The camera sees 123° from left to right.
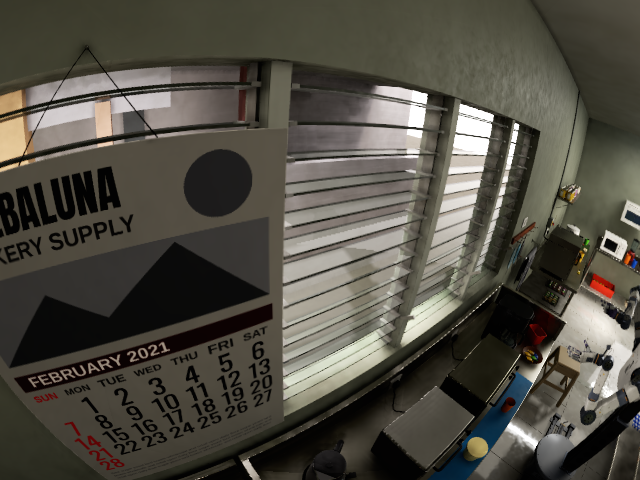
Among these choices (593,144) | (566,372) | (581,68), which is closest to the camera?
(581,68)

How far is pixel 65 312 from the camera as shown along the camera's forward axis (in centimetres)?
32.7

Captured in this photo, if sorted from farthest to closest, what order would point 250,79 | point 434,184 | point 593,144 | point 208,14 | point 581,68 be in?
point 593,144, point 581,68, point 434,184, point 250,79, point 208,14

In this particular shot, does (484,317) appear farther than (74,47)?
Yes

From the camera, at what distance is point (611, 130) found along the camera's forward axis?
9.966 feet

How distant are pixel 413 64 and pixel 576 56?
194.2cm

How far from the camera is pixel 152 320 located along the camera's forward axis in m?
0.432

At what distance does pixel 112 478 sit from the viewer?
0.493m

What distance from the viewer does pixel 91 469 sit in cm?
50.3

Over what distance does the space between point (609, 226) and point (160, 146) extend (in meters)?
6.144

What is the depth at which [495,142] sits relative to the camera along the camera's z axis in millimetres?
1243

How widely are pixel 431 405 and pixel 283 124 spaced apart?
46.30 inches

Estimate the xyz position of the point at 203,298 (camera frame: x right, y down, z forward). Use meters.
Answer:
(-0.201, 0.101, 0.479)

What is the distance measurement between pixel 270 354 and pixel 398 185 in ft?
11.621

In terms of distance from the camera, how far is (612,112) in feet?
7.289

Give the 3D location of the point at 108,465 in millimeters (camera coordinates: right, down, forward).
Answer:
(-551, 587, 471)

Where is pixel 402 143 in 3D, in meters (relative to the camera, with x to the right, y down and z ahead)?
(1.626, -1.902, 5.492)

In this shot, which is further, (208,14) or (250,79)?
(250,79)

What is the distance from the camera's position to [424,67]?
0.636m

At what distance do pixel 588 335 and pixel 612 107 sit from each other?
9.858ft

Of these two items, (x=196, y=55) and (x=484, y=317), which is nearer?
(x=196, y=55)

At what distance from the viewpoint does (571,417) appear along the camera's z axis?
1.779 metres

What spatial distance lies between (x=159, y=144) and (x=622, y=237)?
244.53 inches
